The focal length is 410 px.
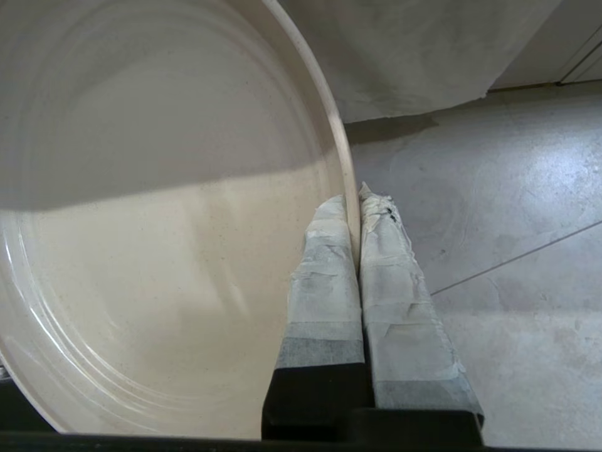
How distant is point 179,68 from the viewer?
0.548ft

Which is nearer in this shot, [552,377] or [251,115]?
[251,115]

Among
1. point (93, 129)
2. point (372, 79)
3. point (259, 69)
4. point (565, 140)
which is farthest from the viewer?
point (565, 140)

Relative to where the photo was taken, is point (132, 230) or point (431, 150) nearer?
point (132, 230)

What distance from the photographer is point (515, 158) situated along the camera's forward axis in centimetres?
60.4

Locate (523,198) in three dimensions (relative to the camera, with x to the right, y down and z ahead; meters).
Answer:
(0.342, -0.042, 0.604)

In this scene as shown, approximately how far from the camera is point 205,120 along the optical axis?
16.9cm

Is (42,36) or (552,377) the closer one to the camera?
(42,36)

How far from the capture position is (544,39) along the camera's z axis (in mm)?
391

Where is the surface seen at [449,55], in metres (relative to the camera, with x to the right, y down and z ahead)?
(0.135, -0.154, 0.360)

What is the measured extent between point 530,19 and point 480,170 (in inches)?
13.41

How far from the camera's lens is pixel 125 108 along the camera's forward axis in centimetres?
18.1

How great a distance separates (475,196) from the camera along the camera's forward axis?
2.058ft

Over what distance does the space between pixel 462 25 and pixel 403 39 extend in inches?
1.83

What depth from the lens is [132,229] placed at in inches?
7.61

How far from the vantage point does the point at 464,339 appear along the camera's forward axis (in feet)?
2.112

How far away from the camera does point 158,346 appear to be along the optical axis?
0.190 m

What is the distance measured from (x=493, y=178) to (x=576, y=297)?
0.218 metres

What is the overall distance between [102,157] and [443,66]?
317 millimetres

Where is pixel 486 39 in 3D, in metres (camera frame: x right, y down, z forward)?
(0.158, -0.158, 0.337)

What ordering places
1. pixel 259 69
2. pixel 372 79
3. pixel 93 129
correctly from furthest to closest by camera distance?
pixel 372 79
pixel 93 129
pixel 259 69

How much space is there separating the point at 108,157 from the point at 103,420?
0.116 meters

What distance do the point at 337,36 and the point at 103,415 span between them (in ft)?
0.984
